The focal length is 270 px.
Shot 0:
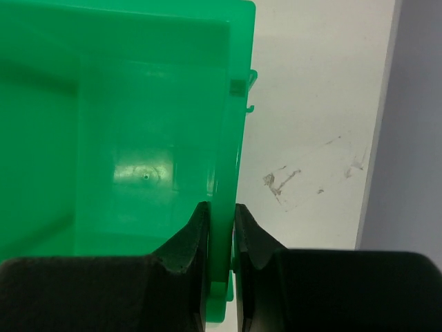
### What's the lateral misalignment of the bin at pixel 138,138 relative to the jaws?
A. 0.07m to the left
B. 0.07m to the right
A.

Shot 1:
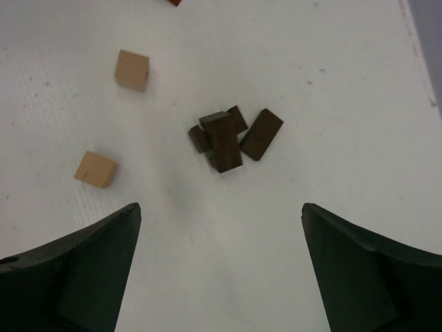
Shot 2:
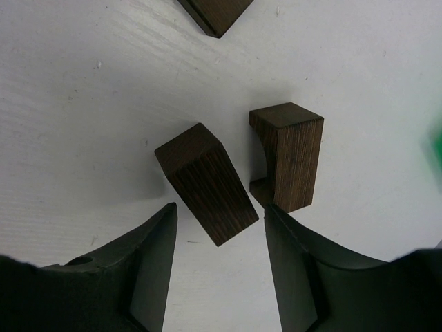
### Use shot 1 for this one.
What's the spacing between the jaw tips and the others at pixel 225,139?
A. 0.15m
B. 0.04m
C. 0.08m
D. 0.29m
A.

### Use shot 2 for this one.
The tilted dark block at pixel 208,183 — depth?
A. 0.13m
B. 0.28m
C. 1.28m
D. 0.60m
A.

